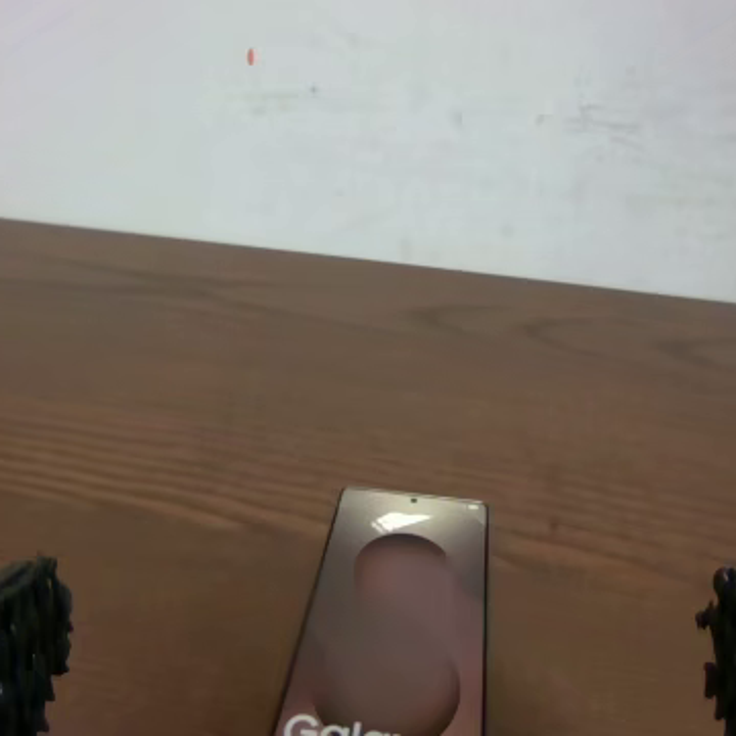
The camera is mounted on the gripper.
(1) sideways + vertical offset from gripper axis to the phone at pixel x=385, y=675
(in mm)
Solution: left 6 and down 154
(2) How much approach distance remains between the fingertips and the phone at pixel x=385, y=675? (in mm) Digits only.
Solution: 113
